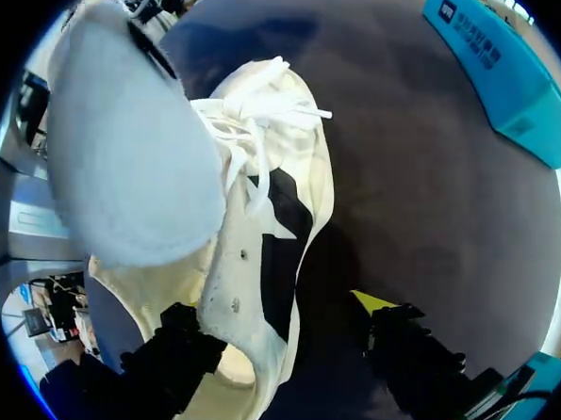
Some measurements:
Camera-to-pixel [328, 245] range? Answer in cm. Use a full sentence.
Answer:
In this image, the depth of pixel [328, 245] is roughly 15.2 centimetres.
What distance separates pixel [367, 376] from the camera? Answer in cm. Use a full sentence.
Answer:
Along the camera's viewing axis, pixel [367, 376] is 12.2 centimetres out.
Guess how far pixel [323, 57] is from the lens. Answer in cm. Use a full sentence.
Answer:
Measured from the camera, pixel [323, 57] is 18.7 centimetres away.
Check: pixel [358, 192] nearer than 20 centimetres to camera?
Answer:
Yep.
Checking: how far is pixel [386, 137] from my camera right now? Answer in cm. Use a full sentence.
Answer:
In this image, the depth of pixel [386, 137] is roughly 15.8 centimetres.
Say the depth of pixel [410, 261]. Answer in cm. Use a full sentence.
Answer:
The estimated depth of pixel [410, 261] from the camera is 13.7 centimetres.
In the actual world, pixel [328, 245] is how far from pixel [386, 137]? Answer in cm. Use a full sentence.
Answer:
The Euclidean distance from pixel [328, 245] to pixel [386, 137] measures 11.5 centimetres.
